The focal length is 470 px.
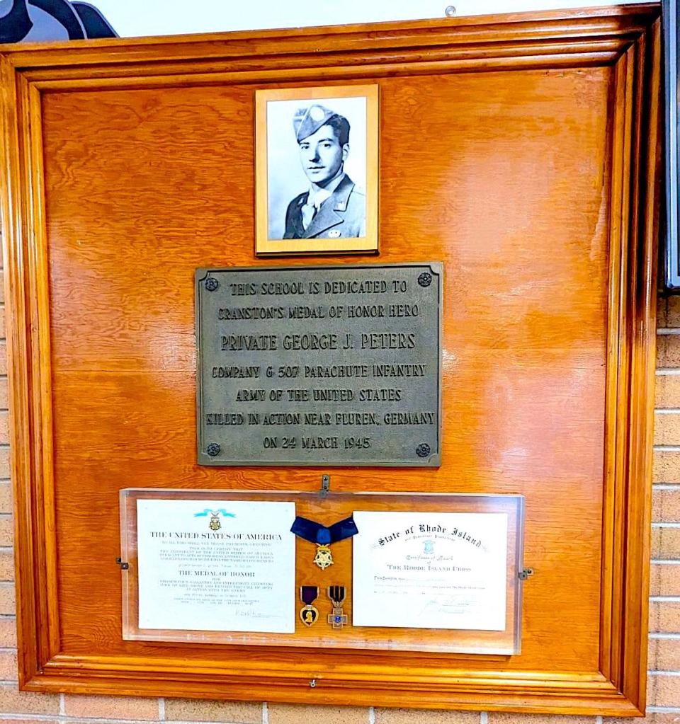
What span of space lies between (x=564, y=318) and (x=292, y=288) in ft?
2.25

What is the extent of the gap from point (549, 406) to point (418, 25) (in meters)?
0.98

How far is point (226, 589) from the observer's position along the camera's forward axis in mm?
1259

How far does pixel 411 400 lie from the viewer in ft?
3.92

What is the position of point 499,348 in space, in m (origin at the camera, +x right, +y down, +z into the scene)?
(0.40, -0.03, 1.18)

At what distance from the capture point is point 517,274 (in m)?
1.17

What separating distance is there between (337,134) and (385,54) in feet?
0.72

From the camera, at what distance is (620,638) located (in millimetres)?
1186

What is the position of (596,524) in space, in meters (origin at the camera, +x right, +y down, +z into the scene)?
(0.65, 0.41, 1.19)

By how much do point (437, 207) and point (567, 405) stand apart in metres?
0.59

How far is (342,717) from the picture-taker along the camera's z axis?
4.09ft

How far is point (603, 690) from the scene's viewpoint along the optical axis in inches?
46.8

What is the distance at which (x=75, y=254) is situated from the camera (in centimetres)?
126

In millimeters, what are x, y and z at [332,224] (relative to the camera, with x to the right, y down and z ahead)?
(-19, -346, 1191)

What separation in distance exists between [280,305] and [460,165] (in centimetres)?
57

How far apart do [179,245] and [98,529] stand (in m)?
0.79

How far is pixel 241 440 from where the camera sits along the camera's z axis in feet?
4.03

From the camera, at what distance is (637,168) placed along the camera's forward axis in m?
1.13
